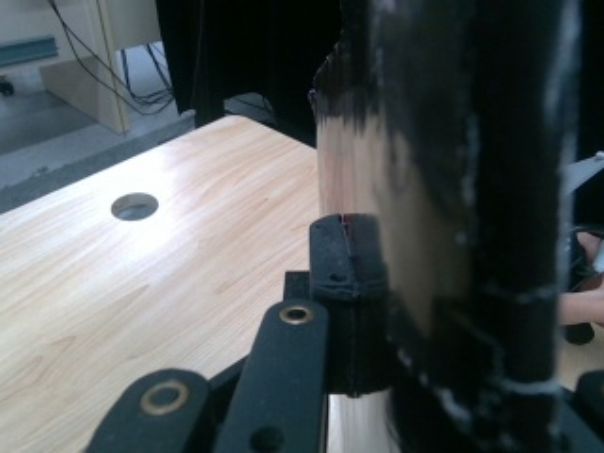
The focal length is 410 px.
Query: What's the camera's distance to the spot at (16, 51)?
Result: ~124.1 cm
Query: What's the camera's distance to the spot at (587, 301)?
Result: ~30.2 cm
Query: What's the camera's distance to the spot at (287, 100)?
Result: ~146.5 cm
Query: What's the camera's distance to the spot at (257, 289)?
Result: ~38.7 cm
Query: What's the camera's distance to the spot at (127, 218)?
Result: ~44.3 cm
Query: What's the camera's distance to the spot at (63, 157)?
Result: ~148.5 cm
